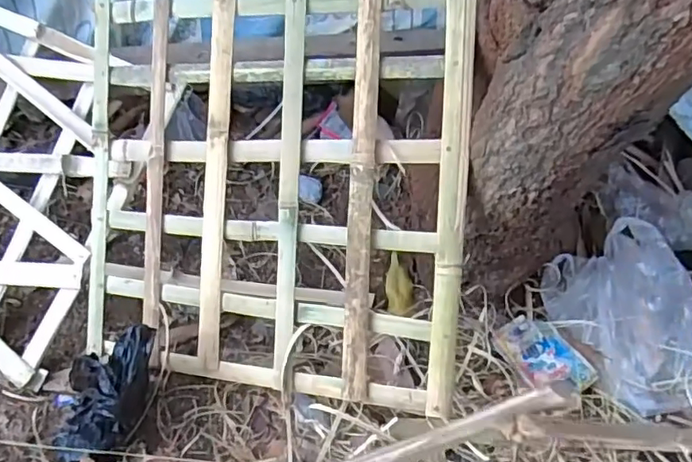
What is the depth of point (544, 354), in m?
0.809
